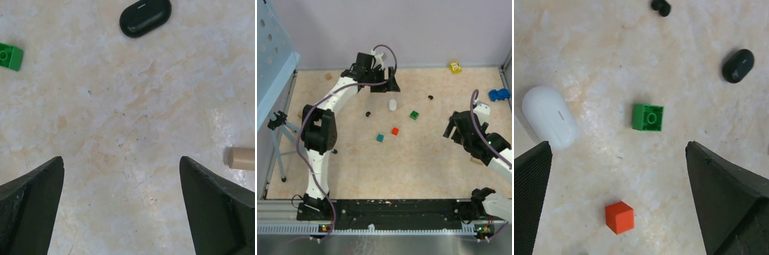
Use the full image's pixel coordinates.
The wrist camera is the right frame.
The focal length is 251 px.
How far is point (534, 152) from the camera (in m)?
0.123
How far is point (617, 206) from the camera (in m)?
0.305
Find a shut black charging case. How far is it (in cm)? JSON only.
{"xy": [738, 65], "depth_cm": 38.3}
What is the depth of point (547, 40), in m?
0.254
